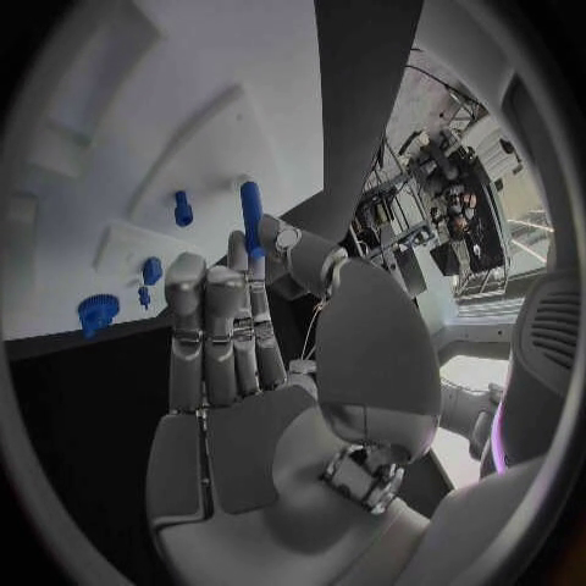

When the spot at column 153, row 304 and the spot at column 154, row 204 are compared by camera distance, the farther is the spot at column 153, row 304.
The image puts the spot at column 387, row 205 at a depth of 1.17 metres.
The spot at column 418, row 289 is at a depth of 1.09 metres.
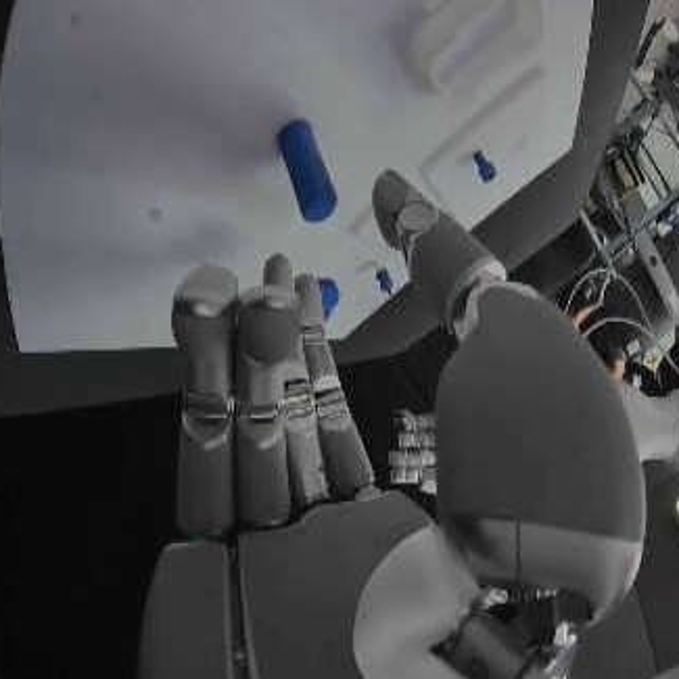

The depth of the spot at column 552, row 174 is 0.28 metres.
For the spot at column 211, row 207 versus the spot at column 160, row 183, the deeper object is the spot at column 211, row 207.
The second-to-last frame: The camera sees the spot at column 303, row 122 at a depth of 0.11 metres.
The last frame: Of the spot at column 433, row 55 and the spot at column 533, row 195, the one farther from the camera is the spot at column 533, row 195.
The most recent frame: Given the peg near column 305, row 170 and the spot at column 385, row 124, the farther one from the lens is the spot at column 385, row 124.
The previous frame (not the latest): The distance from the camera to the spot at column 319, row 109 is 0.10 metres.
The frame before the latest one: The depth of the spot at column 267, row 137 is 0.11 metres.
